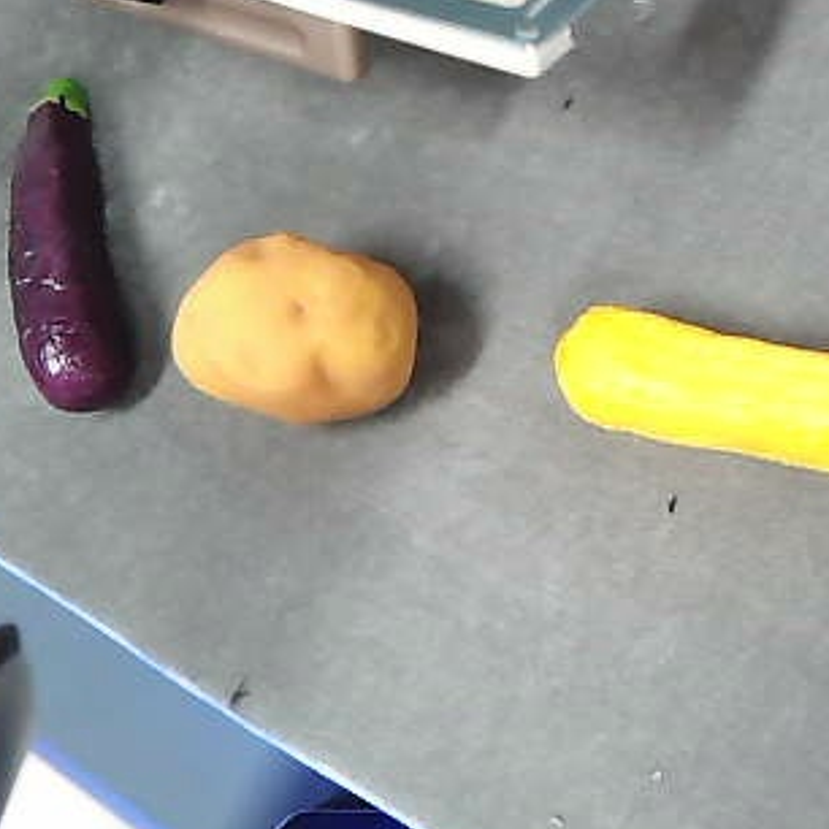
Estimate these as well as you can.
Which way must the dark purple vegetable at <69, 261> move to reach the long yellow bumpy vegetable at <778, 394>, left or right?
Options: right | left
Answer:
right
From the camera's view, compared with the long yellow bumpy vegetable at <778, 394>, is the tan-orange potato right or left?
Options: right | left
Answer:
left
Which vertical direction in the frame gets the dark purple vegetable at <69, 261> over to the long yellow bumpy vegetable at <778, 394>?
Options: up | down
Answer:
down
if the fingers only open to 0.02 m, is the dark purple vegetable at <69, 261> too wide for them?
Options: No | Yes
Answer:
Yes
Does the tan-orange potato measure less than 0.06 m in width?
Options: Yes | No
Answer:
No
